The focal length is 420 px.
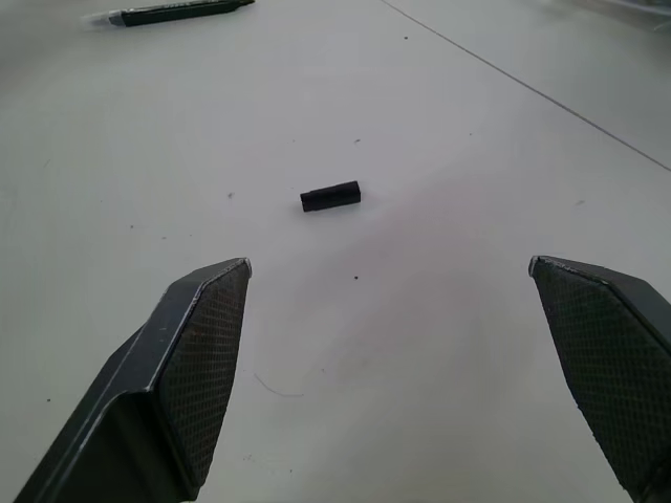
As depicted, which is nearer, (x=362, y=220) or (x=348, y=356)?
(x=348, y=356)

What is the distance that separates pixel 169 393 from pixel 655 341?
7.4 centimetres

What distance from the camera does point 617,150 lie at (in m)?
0.252

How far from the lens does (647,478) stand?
0.210 ft

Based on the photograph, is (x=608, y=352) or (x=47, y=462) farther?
(x=608, y=352)

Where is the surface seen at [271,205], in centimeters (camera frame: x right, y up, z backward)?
(-3.2, 2.5, -22.7)

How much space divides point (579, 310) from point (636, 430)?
0.92 inches

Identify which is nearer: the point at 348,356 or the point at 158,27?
the point at 348,356

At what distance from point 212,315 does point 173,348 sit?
1.5 cm

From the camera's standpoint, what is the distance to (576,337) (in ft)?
0.273

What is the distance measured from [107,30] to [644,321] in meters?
0.395

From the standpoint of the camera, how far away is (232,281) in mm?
89

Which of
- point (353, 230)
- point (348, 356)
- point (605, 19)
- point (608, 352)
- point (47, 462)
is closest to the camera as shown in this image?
point (47, 462)

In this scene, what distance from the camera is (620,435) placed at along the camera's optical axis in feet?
0.228

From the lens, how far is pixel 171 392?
0.061 m

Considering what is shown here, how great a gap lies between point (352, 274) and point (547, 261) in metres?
0.105

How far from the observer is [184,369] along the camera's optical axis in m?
0.064

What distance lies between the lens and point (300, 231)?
0.215m

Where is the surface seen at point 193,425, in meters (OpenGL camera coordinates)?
(-0.022, -0.029, -0.067)

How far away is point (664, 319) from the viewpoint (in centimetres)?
6.5

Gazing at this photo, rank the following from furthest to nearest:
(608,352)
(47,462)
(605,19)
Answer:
1. (605,19)
2. (608,352)
3. (47,462)

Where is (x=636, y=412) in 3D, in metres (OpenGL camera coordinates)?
(0.049, -0.026, -0.066)
